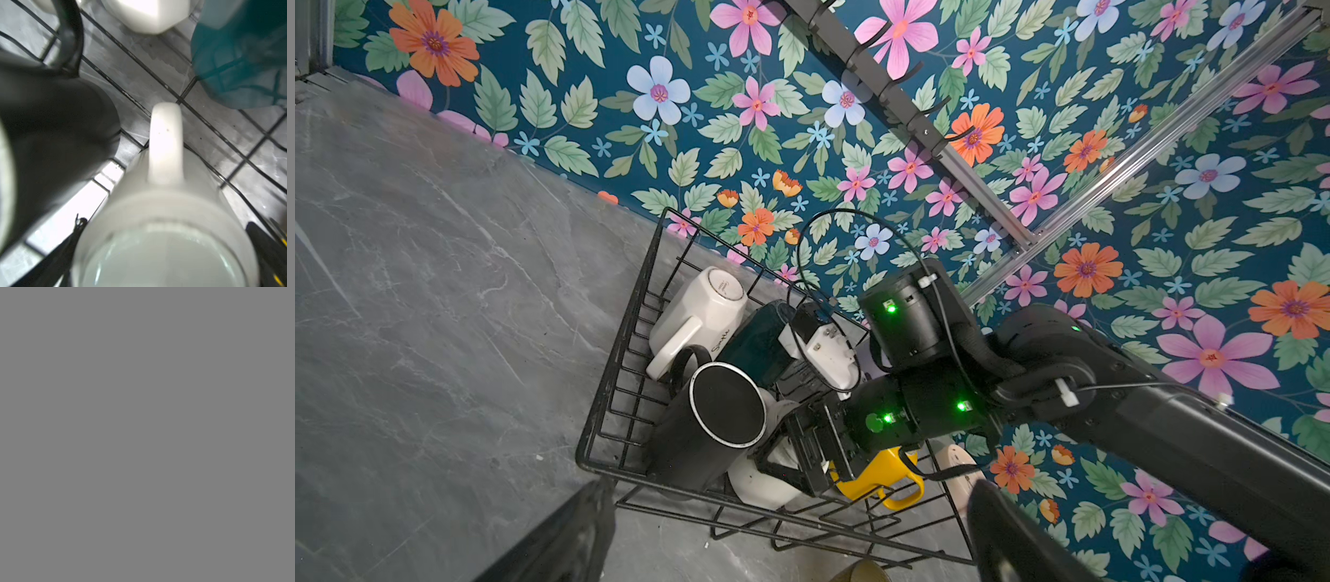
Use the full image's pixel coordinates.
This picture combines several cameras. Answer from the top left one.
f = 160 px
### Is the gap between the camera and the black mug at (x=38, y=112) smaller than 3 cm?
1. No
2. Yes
1. No

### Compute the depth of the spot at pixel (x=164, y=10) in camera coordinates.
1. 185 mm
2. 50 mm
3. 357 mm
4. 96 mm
4. 96 mm

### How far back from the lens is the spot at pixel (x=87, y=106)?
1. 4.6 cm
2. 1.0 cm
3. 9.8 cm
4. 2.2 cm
3. 9.8 cm

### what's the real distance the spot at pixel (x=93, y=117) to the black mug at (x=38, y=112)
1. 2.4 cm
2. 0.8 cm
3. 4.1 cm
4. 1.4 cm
3. 4.1 cm

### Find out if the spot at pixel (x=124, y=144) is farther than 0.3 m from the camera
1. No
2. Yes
1. No

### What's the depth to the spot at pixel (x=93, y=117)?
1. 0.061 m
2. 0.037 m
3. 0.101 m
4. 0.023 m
3. 0.101 m

